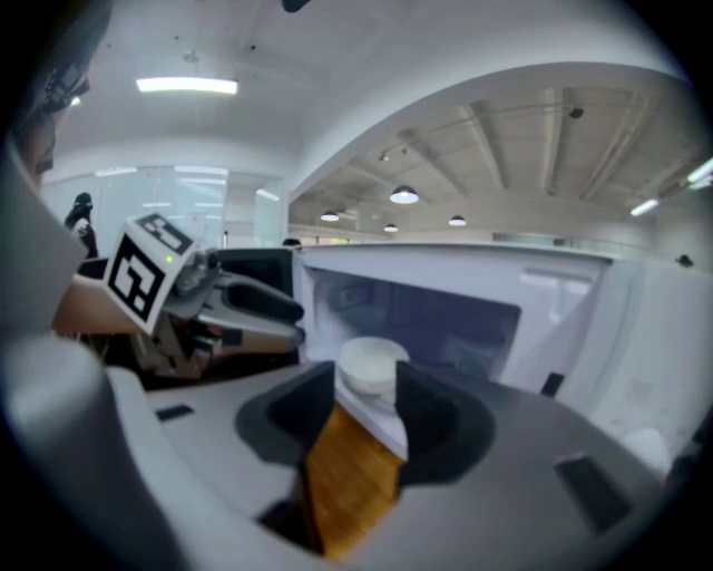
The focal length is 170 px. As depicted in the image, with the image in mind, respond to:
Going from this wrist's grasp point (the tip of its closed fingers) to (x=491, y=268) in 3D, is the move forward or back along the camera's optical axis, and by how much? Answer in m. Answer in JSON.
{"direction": "back", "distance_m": 0.025}

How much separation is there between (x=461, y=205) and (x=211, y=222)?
609.0 cm

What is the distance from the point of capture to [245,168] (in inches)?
85.03

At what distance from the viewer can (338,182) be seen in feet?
14.122

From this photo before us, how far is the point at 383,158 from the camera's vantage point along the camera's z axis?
118.88 inches

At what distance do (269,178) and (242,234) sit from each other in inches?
43.69

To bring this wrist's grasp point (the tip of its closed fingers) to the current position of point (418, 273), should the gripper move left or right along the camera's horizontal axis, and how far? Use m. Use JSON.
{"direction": "right", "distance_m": 0.050}

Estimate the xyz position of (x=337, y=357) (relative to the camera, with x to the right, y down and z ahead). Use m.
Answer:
(-0.044, 0.143, 0.301)

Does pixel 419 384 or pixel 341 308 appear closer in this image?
pixel 419 384

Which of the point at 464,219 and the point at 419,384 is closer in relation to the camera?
the point at 419,384

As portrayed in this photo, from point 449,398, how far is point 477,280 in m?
0.067

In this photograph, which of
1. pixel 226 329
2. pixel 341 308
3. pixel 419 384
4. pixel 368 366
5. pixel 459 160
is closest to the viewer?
pixel 419 384

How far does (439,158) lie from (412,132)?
1.251 meters

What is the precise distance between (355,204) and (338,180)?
1.200 m

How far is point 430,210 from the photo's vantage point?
16.741 ft

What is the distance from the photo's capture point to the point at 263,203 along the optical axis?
8.856 feet

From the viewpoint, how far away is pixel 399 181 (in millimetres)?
4194

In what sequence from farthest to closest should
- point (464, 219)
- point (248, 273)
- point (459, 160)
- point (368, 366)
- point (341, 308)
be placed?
point (464, 219)
point (459, 160)
point (341, 308)
point (248, 273)
point (368, 366)

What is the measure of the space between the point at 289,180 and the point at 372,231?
11.189 ft

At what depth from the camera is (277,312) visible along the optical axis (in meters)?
0.206

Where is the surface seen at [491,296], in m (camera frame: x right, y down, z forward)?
(0.076, 0.008, 0.083)

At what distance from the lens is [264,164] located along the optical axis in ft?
7.621

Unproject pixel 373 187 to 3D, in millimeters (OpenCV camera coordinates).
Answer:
(397, -2765, 4553)

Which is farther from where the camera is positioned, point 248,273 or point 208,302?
point 248,273

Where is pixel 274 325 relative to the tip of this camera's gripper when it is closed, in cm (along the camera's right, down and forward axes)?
(-6.6, -1.6, 2.5)

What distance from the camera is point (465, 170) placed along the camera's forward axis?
130.97 inches

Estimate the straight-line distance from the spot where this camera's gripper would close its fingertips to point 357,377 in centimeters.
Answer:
10.2
